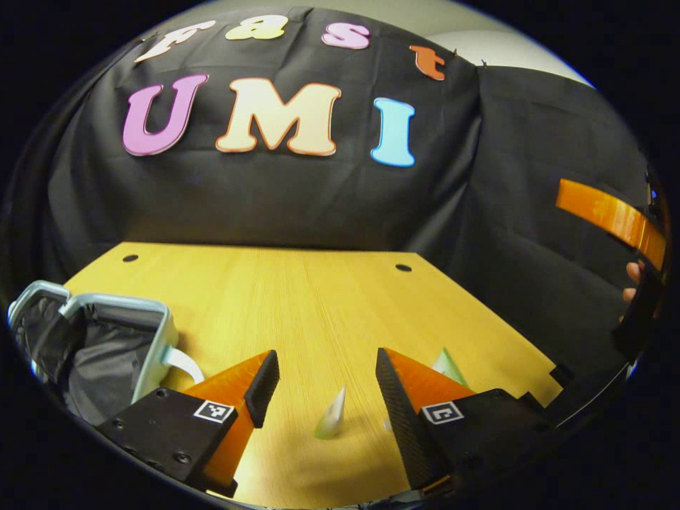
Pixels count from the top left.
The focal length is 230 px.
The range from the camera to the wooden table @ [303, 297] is 43.6 centimetres.
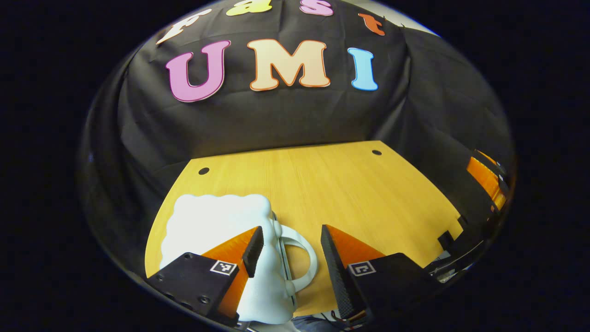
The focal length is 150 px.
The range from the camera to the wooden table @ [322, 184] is 48.5 centimetres.
